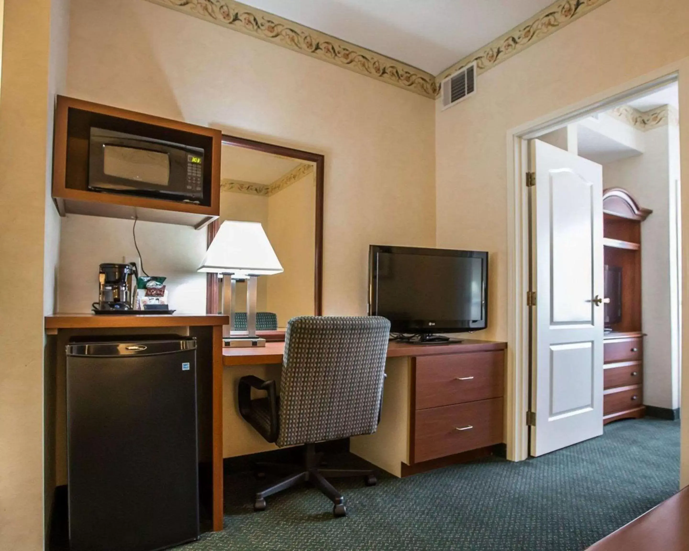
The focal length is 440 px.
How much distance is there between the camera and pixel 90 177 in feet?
6.01

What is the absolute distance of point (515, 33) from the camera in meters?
2.80

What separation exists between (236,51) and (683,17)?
2.25m

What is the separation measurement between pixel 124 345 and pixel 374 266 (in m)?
1.45

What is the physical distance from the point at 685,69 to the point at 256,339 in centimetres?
239

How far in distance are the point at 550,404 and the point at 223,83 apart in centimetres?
279

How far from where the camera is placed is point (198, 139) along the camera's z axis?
2.13 m

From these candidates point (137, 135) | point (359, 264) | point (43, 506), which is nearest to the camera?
point (43, 506)

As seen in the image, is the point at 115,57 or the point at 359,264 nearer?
the point at 115,57

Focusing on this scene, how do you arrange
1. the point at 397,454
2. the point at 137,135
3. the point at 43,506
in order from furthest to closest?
1. the point at 397,454
2. the point at 137,135
3. the point at 43,506

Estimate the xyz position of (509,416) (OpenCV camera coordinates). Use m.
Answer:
(1.02, 0.87, 2.74)

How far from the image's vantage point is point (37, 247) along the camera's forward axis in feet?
4.86

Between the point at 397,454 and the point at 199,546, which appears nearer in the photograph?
the point at 199,546

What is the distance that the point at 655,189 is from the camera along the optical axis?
4141 mm

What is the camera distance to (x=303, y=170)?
109 inches

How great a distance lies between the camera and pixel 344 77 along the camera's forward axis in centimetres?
297

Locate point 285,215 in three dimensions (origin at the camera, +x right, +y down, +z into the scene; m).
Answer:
(-0.36, -0.37, 2.68)

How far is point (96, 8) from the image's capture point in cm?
221

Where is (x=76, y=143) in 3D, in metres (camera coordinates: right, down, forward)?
(-1.13, -0.56, 1.86)

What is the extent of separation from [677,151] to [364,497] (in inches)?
171

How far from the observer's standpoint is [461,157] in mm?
3176

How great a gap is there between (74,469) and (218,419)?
0.52 metres
